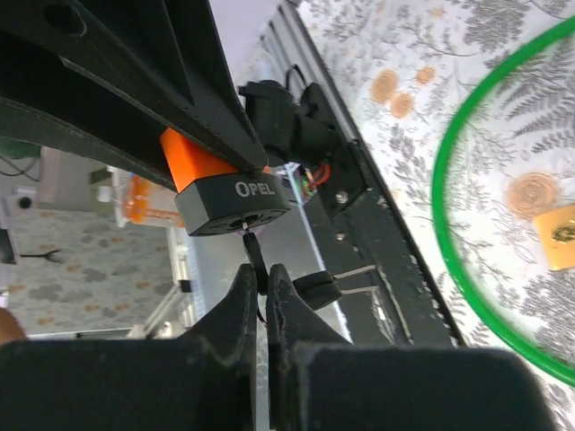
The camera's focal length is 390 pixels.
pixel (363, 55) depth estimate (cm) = 51
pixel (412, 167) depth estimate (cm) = 43
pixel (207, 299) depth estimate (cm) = 77
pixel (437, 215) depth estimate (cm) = 39
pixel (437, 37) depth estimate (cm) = 42
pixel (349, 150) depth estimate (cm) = 50
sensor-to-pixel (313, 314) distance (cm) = 9
